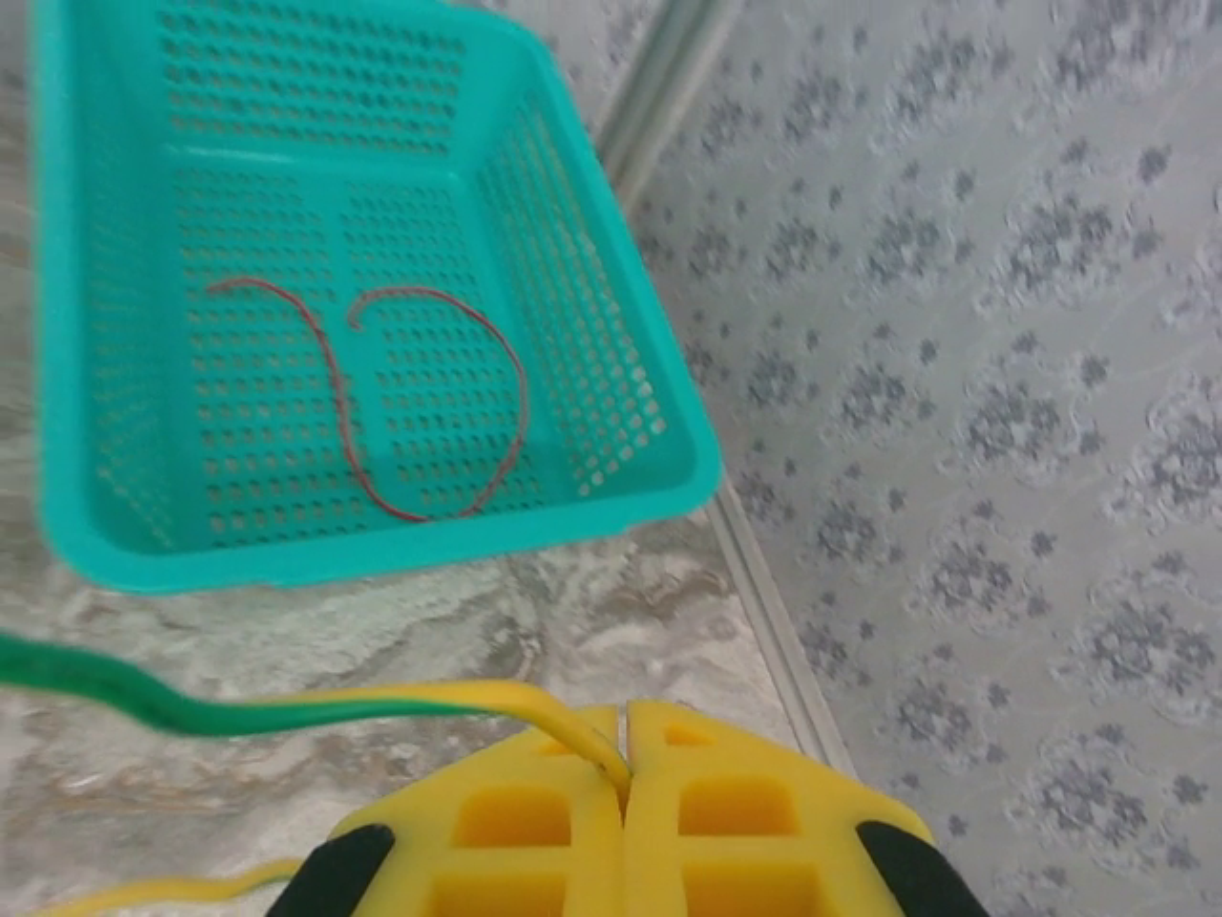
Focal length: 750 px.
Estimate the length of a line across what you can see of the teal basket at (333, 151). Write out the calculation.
Actual span ~ 25.9 cm
Opposite edges: (40, 297), (649, 286)
Span in the image = sqrt((649 - 40)**2 + (297 - 286)**2) = 609 px
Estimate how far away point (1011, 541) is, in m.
0.373
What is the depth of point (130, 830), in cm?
28.2
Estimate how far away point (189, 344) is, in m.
0.385
